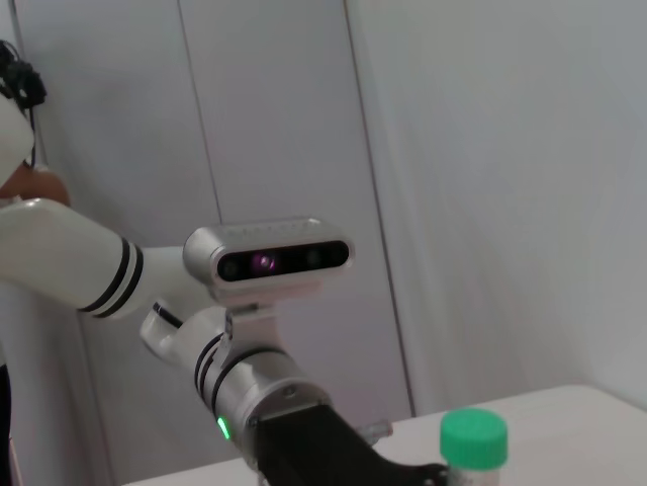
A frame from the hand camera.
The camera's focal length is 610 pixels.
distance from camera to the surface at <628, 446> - 0.6m.
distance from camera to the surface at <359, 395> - 2.0m.
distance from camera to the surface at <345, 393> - 2.0m.
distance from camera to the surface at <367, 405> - 2.0m.
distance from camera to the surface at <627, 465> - 0.6m.
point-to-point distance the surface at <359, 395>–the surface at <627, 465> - 1.5m.
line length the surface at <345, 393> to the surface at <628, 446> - 1.4m.
